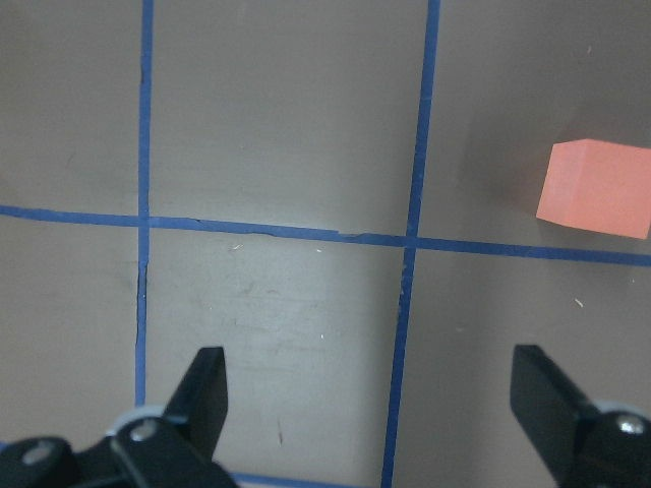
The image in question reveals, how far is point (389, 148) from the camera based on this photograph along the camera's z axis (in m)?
0.402

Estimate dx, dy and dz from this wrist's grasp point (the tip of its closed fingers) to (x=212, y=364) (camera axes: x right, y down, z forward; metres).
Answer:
(-0.045, -0.005, -0.028)

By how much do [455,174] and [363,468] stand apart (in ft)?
0.927

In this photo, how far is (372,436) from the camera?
44.0 cm

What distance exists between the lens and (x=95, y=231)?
1.423 ft

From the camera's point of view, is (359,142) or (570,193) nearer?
(570,193)

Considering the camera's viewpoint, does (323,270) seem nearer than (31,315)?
Yes

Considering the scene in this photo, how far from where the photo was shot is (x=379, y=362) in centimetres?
42.9

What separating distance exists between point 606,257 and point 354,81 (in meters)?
0.259

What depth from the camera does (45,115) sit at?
422 mm

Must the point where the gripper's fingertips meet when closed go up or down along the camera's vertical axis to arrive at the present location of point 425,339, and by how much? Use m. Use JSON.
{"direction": "down", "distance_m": 0.047}

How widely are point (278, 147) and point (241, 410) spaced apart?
0.245m

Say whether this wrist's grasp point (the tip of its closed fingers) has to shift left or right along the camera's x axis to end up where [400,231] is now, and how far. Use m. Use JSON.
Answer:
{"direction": "right", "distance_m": 0.046}

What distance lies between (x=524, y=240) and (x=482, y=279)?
0.048 meters

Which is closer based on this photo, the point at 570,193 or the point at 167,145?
the point at 570,193

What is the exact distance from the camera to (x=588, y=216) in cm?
33.9

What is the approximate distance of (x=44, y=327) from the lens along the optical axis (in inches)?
17.79

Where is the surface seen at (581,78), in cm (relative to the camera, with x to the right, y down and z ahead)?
(19.9, -13.2, 38.2)

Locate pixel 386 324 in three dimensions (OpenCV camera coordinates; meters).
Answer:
(0.046, 0.073, 0.424)

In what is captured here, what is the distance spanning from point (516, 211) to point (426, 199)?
0.076m

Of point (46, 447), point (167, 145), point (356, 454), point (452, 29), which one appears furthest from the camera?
point (356, 454)

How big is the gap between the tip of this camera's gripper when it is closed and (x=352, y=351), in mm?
277

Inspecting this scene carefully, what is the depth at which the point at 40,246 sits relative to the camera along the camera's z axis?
0.440 metres

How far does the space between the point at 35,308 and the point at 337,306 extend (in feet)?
0.943

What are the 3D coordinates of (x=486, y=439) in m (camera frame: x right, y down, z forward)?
(0.139, 0.179, 0.431)

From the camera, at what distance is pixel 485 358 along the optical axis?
421 mm

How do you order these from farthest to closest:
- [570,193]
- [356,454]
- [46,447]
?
[356,454] → [570,193] → [46,447]
